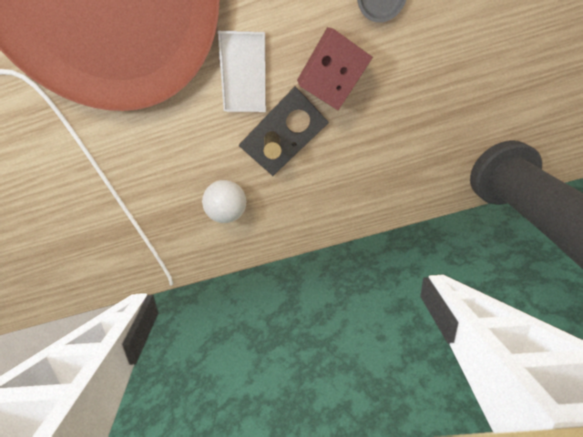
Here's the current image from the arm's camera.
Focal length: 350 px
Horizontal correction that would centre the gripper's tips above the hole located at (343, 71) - 78 mm
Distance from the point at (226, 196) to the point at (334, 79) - 186 mm
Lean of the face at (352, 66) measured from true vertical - 89°
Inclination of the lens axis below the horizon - 59°
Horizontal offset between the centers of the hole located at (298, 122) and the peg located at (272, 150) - 39 mm
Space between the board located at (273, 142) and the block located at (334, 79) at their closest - 6 mm
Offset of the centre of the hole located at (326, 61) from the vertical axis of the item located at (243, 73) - 92 mm
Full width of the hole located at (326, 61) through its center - 11 mm
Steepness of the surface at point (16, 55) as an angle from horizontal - 43°
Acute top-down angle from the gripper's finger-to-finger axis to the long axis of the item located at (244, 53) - 86°
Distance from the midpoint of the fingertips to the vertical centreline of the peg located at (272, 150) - 65 mm
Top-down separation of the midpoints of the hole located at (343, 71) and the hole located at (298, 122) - 78 mm
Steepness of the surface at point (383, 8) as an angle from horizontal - 2°
